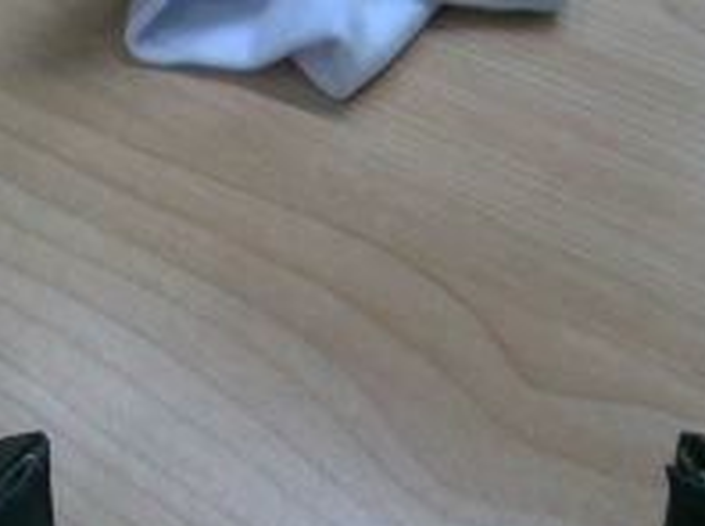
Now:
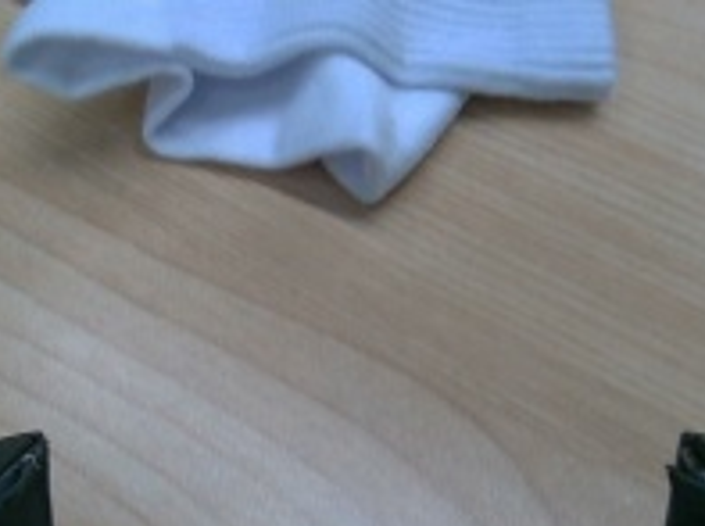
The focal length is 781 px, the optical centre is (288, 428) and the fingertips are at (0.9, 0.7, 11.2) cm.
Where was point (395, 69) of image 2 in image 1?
out of view
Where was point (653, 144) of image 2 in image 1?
[609, 51]
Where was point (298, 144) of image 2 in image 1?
[273, 43]
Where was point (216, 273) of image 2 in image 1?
[193, 162]
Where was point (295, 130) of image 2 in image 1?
[270, 30]
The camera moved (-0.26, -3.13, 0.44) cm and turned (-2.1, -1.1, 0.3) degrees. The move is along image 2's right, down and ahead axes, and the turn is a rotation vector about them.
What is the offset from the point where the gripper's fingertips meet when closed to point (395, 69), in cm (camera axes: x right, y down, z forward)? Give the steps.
In image 1: out of view, so can't triangulate
Depth ≈ 16.5 cm
Right of the camera = (x − centre x) × depth ÷ focal length = (395 − 288) × 16.5 ÷ 781 = 2.3 cm
Down from the camera = (y − centre y) × depth ÷ focal length = (69 − 428) × 16.5 ÷ 781 = -7.6 cm
Offset = (right, down, depth) − fingertips = (2.3, -7.6, 16.5) − (0.9, 0.7, 11.2) = (1.4, -8.3, 5.3) cm
If I closed now, would that point be between the fingertips? no
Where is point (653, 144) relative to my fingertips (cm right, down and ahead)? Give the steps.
In image 1: (609, 51)
Lens distortion: small
Corrected for the turn = (609, 51) rotated by (2.1, 1.1, -0.3) degrees = (631, 10)
Parallax in y = 10 − 144 = -134 px
Pixels from centre = 10 − 428 = -418 px
Depth = (focal length × move down − pixels from centre × move ahead) ÷ parallax = (781 × (-3.13) − (-418) × 0.44) ÷ (-134) = (-2444.53 − (-183.92)) ÷ (-134) = -2260.61 ÷ (-134) = 16.9 cm
Right of the camera = (x − centre x) × depth ÷ focal length = (653 − 288) × 16.9 ÷ 781 = 7.9 cm
Down from the camera = (y − centre y) × depth ÷ focal length = (144 − 428) × 16.9 ÷ 781 = -6.1 cm
Offset = (right, down, depth) − fingertips = (7.9, -6.1, 16.9) − (0.9, 0.7, 11.2) = (7.0, -6.8, 5.7) cm
If I closed now, would that point be between the fingertips? no
